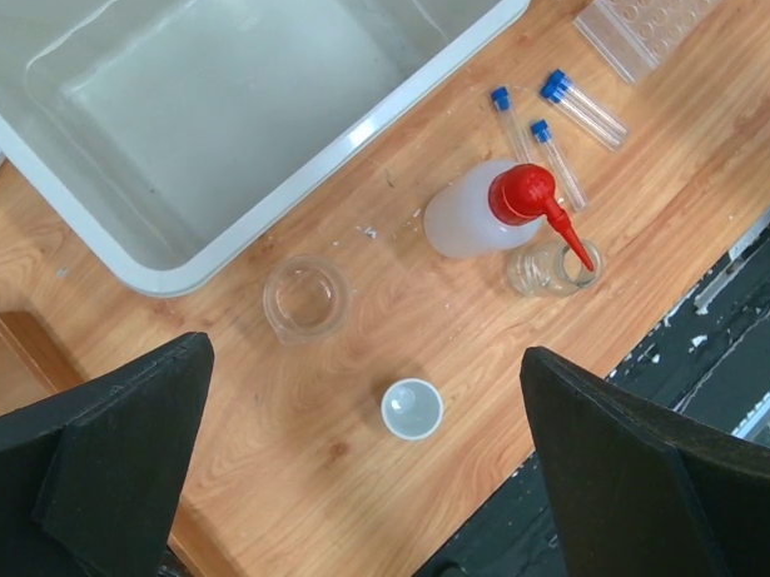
<question>What are the components, in cm, of the vector that starts at the fingertips and ends at the bottle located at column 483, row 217? Use camera axes x right, y up, z backward.</question>
<answer>7.3, 5.8, -18.3</answer>
<question>What translation, in cm, carries the fingertip point onto the tiny white cup? Express it along the camera axes: x right, y up, z backward.</question>
<answer>3.6, -7.5, -25.6</answer>
<question>Assuming camera axes x right, y up, z backward, what's the position vector of the red nozzle with respect to the gripper fingertips, in cm?</question>
<answer>8.7, 7.0, -14.8</answer>
